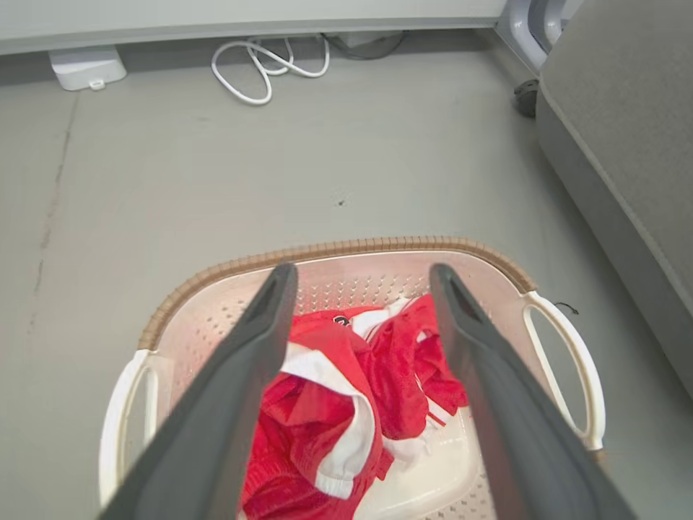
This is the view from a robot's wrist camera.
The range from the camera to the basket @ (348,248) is 10.9 inches.
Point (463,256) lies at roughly 11.3 inches from the camera.
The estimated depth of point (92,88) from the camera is 21.5 inches.
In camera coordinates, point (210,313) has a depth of 11.0 inches.
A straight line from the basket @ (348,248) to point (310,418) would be 4.8 inches long.
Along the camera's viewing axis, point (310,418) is 8.8 inches out.
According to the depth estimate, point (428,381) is 12.3 inches from the camera.
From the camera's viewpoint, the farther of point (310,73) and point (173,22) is point (310,73).
